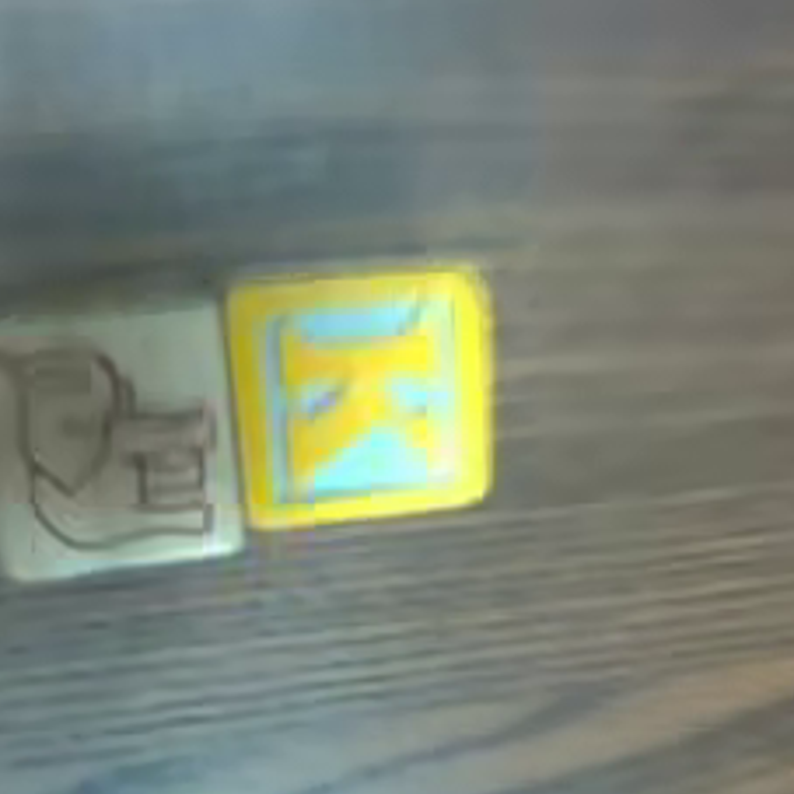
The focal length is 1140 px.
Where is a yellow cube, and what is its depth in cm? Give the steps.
Pixel: (358, 344)
Edge pixels: (237, 406), (491, 387)
Size in the image = sqrt((491 - 237)**2 + (406 - 387)**2) = 255 px
Real size ~ 3.1 cm
Depth = focal length * real size / size in the image = 1140 * 3.1 / 255 = 13.9 cm
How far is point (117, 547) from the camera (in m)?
0.137
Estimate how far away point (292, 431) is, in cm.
13.7
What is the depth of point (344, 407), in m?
0.137
